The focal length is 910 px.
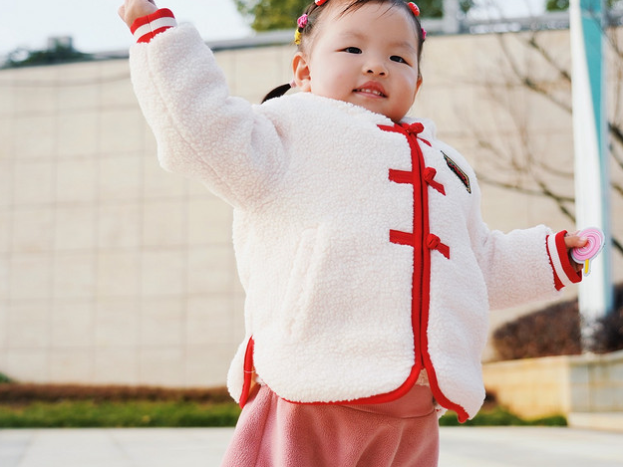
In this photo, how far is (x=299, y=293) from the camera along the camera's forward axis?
148 cm

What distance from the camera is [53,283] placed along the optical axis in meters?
11.2

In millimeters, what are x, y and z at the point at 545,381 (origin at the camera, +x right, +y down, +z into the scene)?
(1915, 1217, 7384)

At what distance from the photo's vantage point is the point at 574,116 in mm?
7703

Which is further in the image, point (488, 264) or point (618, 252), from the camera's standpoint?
point (618, 252)

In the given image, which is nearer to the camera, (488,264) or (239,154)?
(239,154)

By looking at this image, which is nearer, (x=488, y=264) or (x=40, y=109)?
(x=488, y=264)

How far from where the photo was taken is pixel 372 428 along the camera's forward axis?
1529 mm

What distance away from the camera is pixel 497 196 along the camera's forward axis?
10024 millimetres

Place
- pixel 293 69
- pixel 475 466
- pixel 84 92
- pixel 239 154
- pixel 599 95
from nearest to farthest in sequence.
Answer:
pixel 239 154 < pixel 293 69 < pixel 475 466 < pixel 599 95 < pixel 84 92

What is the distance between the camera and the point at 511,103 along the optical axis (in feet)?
33.0

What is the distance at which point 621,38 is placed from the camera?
31.5ft

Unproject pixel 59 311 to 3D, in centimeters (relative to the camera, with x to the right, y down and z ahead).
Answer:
(-297, 91, 1115)

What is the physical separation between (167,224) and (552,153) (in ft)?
14.9

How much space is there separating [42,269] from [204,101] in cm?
1029

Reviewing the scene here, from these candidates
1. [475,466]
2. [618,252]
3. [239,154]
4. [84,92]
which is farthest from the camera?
[84,92]

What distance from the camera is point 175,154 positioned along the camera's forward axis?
59.3 inches

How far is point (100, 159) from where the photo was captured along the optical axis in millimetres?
11308

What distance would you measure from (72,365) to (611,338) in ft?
21.6

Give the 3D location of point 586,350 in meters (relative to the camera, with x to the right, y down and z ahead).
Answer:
(2.19, 0.94, 7.17)

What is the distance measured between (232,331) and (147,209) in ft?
5.91

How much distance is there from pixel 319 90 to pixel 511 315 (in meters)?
8.59

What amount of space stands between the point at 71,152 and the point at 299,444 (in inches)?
410
